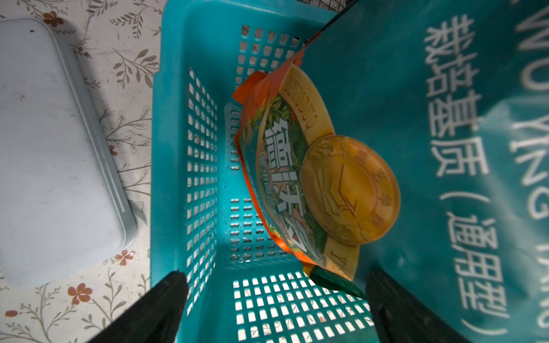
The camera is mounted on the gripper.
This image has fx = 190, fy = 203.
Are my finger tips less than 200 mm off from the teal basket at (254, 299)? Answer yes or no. yes
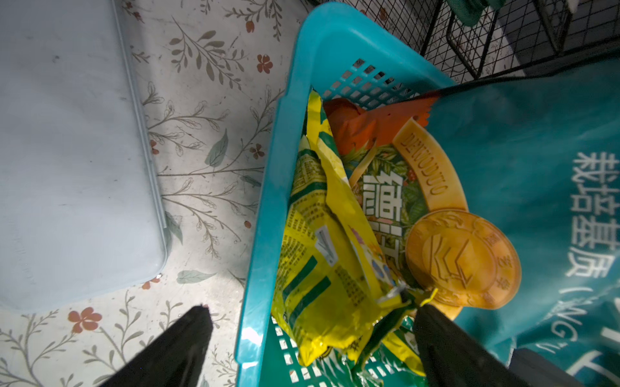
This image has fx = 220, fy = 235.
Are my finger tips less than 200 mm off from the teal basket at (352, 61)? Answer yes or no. yes
